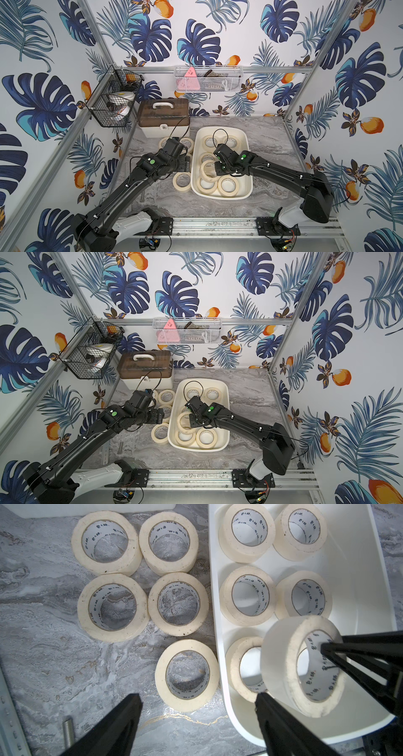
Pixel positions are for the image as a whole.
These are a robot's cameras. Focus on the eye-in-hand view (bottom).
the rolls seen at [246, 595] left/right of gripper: Right
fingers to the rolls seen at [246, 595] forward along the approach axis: 0.246 m
